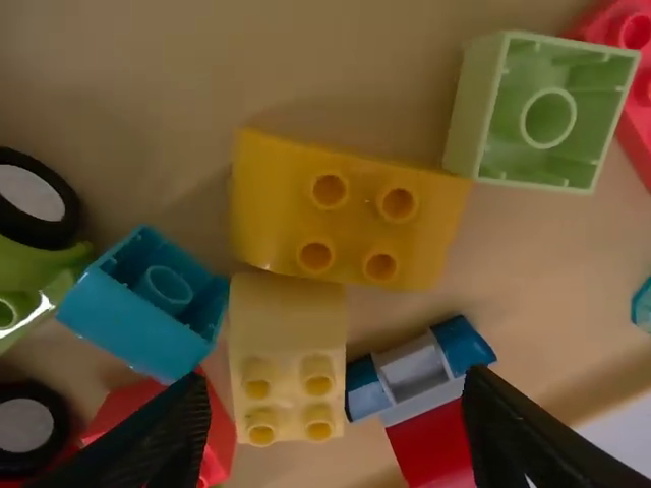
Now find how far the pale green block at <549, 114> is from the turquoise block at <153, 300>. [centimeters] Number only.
10.4
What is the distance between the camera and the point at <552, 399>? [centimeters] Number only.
15.0
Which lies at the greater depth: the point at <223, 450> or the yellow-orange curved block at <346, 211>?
point at <223, 450>
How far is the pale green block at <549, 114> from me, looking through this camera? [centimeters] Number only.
9.3
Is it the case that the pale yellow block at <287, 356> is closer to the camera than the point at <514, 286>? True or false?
true
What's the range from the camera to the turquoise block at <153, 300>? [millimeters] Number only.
95
